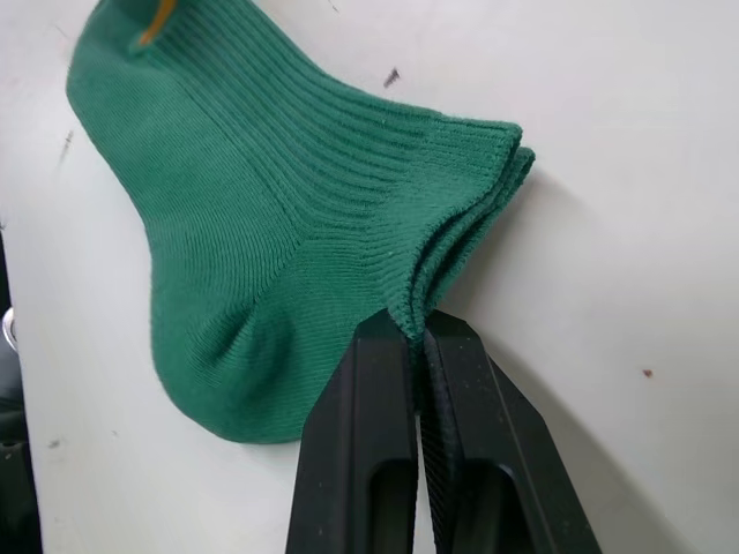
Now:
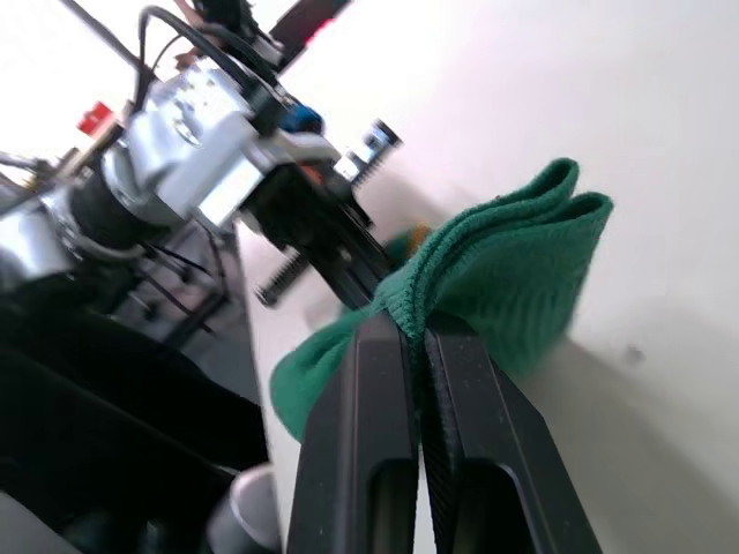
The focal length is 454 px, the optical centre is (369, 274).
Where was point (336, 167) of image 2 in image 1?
out of view
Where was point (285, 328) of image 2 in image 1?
[34, 99]
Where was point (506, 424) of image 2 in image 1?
on the gripper
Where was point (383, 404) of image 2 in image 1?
on the gripper
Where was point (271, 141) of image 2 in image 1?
out of view
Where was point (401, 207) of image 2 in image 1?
out of view
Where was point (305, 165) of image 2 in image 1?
out of view
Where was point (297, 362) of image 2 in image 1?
moved
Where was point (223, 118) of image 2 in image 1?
out of view
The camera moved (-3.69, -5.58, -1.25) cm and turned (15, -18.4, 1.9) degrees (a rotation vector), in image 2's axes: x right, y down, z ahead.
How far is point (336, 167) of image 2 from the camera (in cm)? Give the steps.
Same point in image 1: out of view, so can't triangulate
Depth ≈ 23.0 cm
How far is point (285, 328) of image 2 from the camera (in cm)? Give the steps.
Same point in image 1: (34, 99)
Lens distortion: small
Without the rotation = (34, 99) rotated by (-15, 18.4, -1.9) degrees = (230, 249)
Disparity in y = 249 - 328 = -79 px
Pixels from centre = 249 - 274 = -25 px
Depth = (focal length * move down - pixels from centre * move ahead) / disparity = (454 * (-5.58) - (-25) * (-1.25)) / (-79) = (-2533.32 - 31.25) / (-79) = -2564.57 / (-79) = 32.5 cm
